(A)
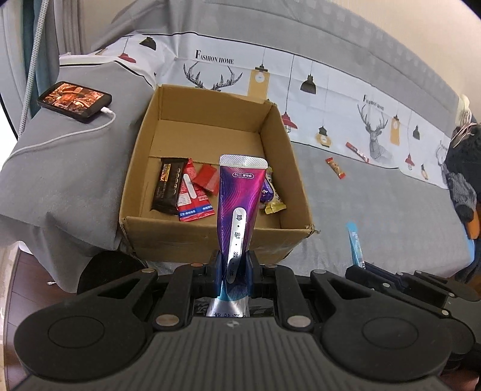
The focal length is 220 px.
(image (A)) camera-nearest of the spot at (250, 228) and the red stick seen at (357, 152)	spot at (250, 228)
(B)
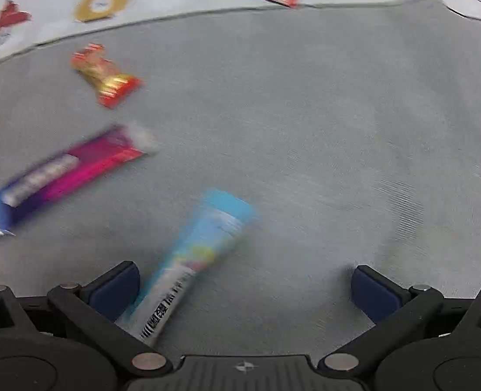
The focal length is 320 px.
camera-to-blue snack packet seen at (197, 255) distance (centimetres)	15.4
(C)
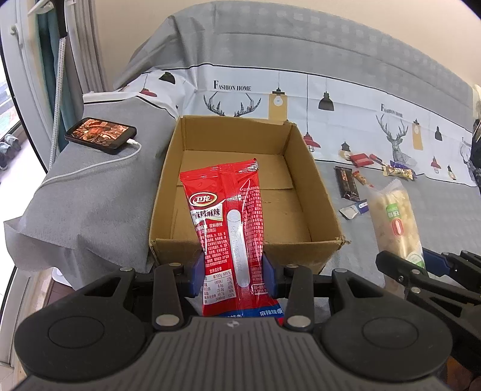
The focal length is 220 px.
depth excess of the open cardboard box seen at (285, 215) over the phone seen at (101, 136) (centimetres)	9.2
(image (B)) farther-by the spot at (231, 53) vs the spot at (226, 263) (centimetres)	7.8
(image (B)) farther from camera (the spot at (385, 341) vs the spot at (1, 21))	spot at (1, 21)
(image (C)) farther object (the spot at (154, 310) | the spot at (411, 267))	spot at (411, 267)
